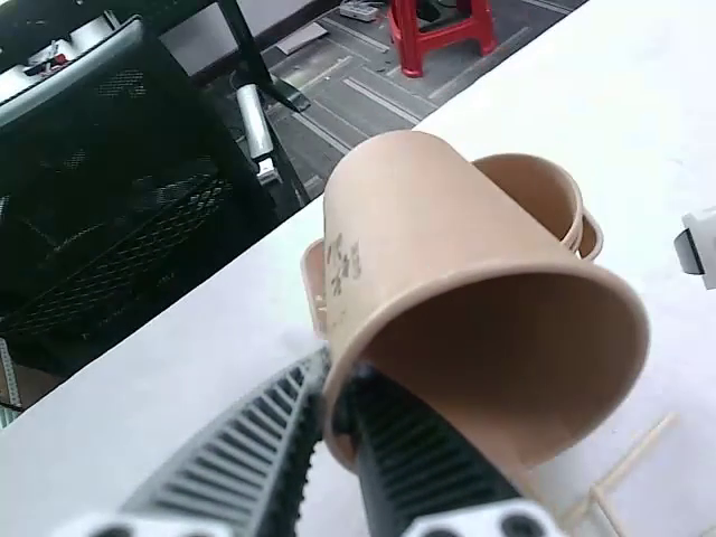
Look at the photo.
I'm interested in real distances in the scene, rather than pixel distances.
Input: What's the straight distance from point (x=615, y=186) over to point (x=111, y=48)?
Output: Estimated: 46.1 centimeters.
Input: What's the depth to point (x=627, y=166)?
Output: Maybe 41.9 centimeters.
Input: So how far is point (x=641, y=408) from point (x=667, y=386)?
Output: Straight line: 2.3 centimeters.
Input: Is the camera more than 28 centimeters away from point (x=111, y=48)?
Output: Yep
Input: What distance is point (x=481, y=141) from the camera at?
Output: 47.0 centimeters or so.
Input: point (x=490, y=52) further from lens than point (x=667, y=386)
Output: Yep
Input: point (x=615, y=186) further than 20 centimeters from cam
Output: Yep
